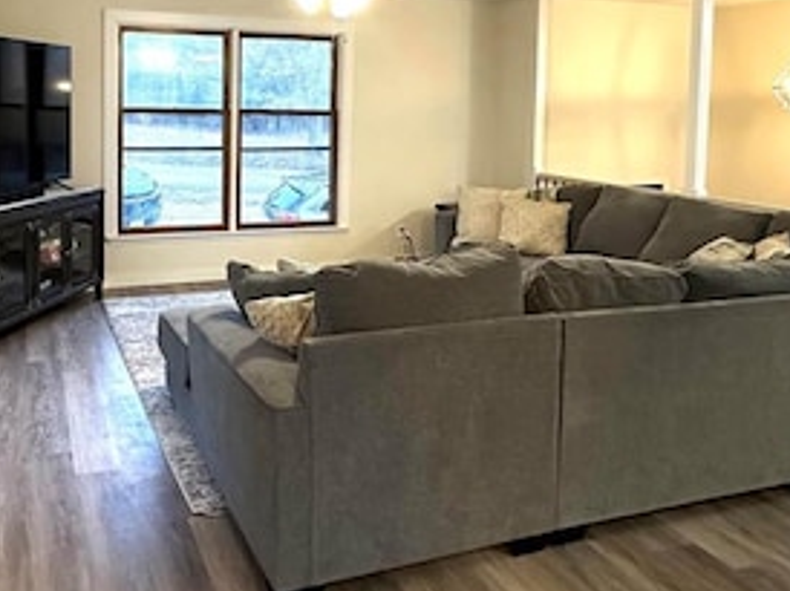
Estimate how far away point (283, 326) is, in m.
3.080
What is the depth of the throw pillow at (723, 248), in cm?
455.9
